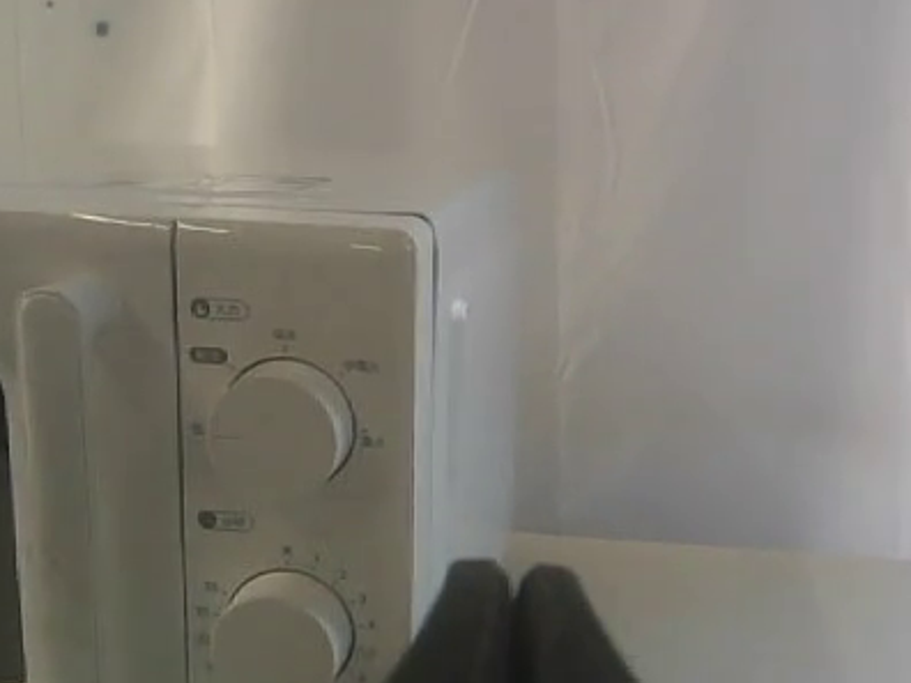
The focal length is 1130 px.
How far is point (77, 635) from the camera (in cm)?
38.9
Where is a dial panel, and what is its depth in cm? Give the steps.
Pixel: (291, 534)
Edge pixels: (186, 535), (425, 532)
Span in the image = √((425 - 186)² + (535 - 532)²) = 239 px
True span ≈ 8.0 cm
Distance from the camera = focal length × true span / span in the image = 1130 × 8.0 / 239 = 37.8 cm
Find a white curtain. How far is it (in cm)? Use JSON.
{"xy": [817, 187], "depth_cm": 73.7}
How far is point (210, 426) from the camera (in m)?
0.356
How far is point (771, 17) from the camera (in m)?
0.717
